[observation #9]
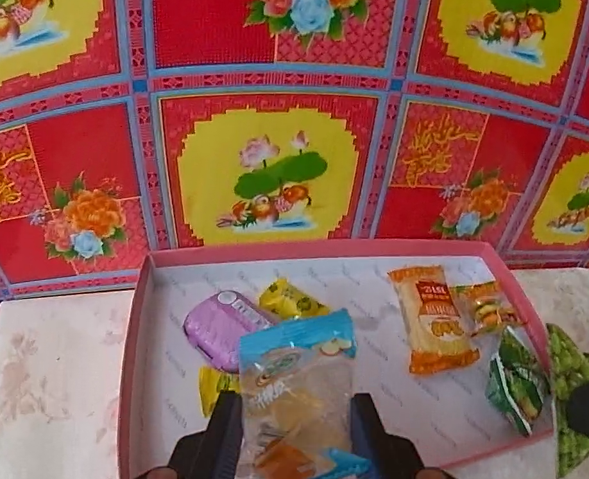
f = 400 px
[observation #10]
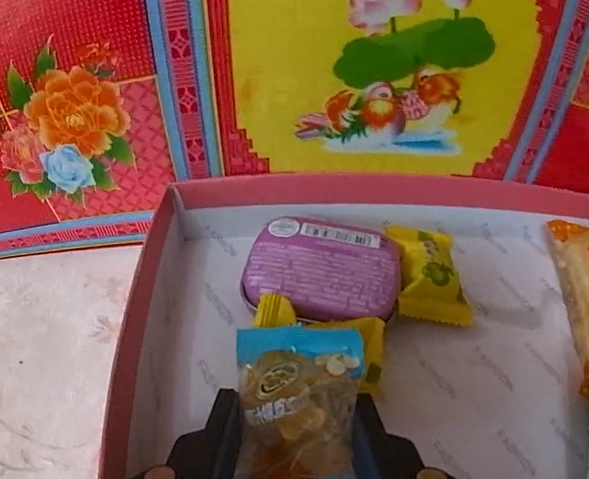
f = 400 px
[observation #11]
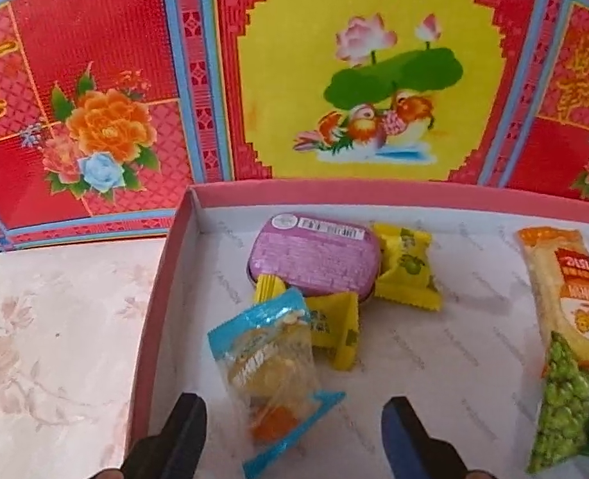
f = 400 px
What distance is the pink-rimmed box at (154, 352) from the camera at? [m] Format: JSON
{"result_m": 0.136}
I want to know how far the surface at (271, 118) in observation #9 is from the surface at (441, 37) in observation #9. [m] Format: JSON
{"result_m": 0.115}
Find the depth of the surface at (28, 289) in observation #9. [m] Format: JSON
{"result_m": 0.263}
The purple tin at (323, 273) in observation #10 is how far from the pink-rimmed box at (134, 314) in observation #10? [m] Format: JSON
{"result_m": 0.067}
